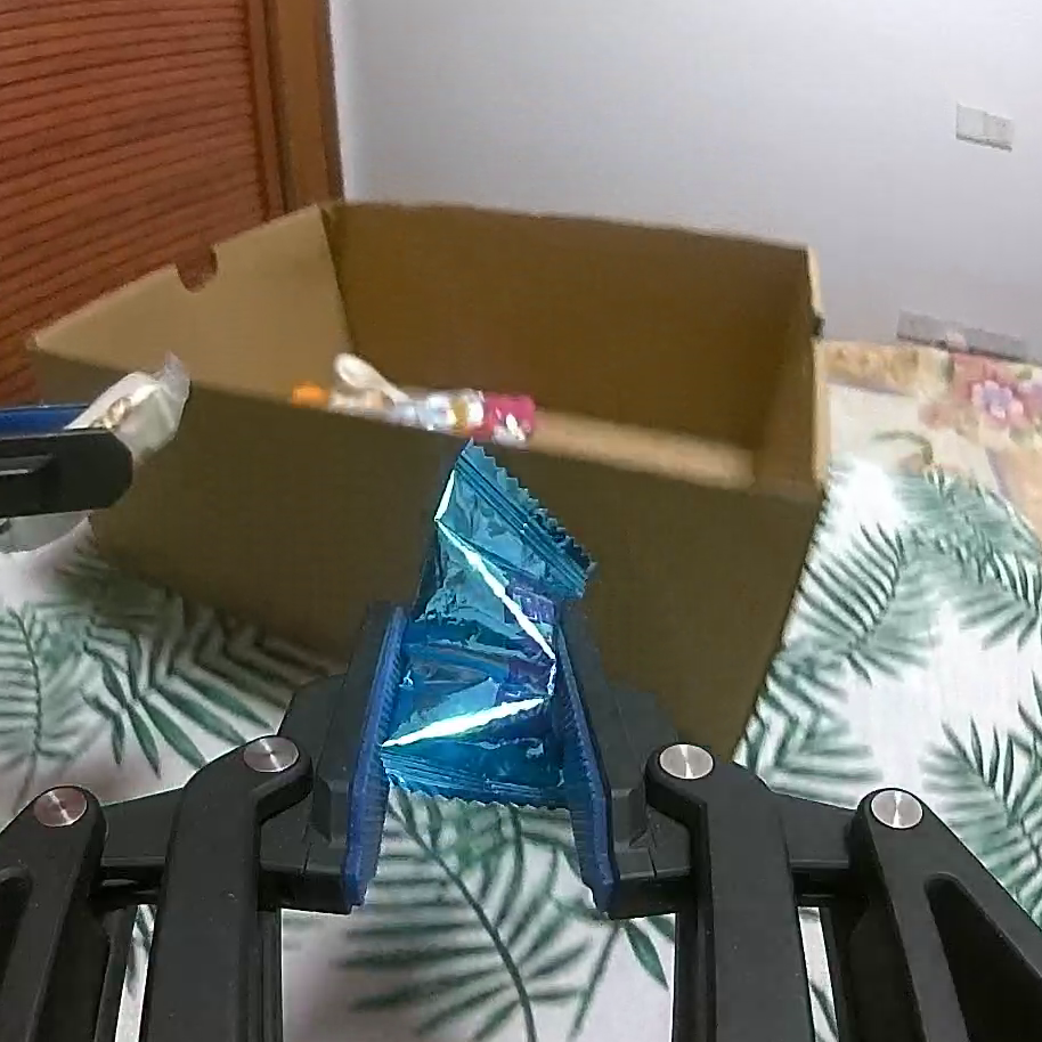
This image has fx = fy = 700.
Input: From this vantage point, how far off is the shiny blue snack packet? Answer in a sentence.
Output: The range from the camera to the shiny blue snack packet is 10.6 centimeters.
Input: Looking at this photo, what's the depth of the box located at (666, 353)? Answer in a sentence.
Output: The depth of the box located at (666, 353) is 38.9 centimeters.
Input: To pick up the shiny blue snack packet, how wide is it across? Answer in a sentence.
Output: From the image, the width of the shiny blue snack packet is estimated at 2.5 centimeters.
